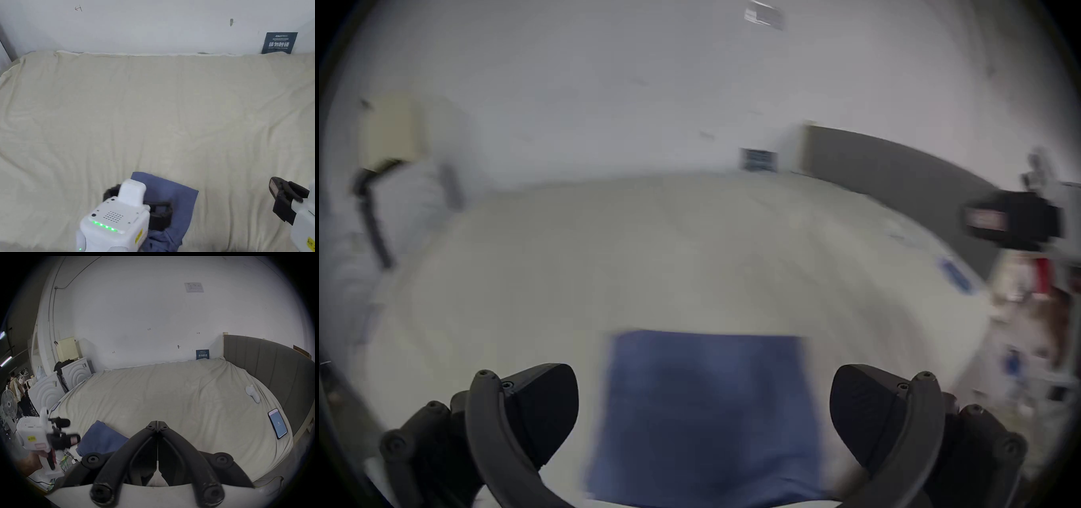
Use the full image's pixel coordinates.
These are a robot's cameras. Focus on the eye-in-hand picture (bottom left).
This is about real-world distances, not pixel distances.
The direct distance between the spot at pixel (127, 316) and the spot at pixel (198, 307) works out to 928 mm.
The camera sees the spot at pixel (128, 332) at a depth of 1144 mm.
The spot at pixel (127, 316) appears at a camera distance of 1036 mm.
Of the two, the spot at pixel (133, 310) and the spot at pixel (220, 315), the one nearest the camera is the spot at pixel (220, 315).
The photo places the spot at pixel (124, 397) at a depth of 576 mm.
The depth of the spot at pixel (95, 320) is 1118 mm.
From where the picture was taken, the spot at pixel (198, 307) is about 816 mm away.
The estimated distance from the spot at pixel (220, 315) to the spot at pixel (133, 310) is 1114 mm.
